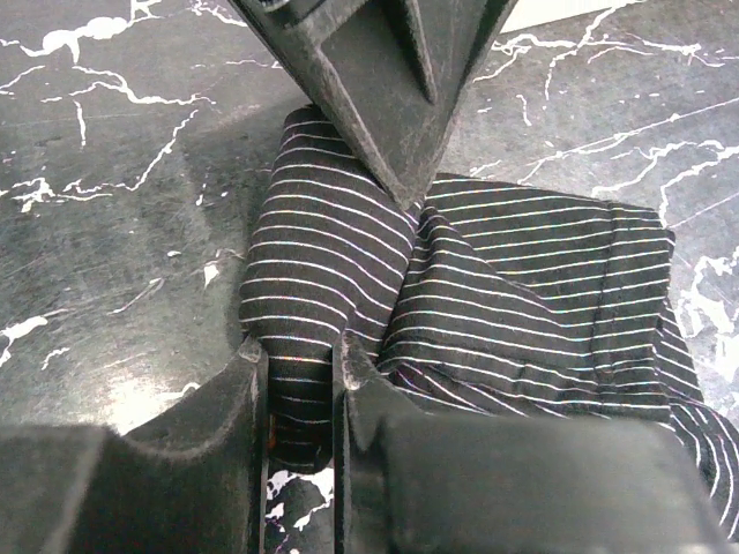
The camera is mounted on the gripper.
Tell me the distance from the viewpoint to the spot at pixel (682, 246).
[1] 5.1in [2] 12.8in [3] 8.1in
[3] 8.1in
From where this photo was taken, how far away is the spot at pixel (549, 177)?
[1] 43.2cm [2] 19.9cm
[2] 19.9cm
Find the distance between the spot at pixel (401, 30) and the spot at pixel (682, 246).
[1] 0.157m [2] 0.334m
[1] 0.157m
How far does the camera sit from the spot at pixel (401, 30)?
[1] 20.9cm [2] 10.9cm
[2] 10.9cm
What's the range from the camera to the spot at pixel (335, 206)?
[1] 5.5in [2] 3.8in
[1] 5.5in
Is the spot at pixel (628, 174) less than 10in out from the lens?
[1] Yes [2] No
[1] Yes
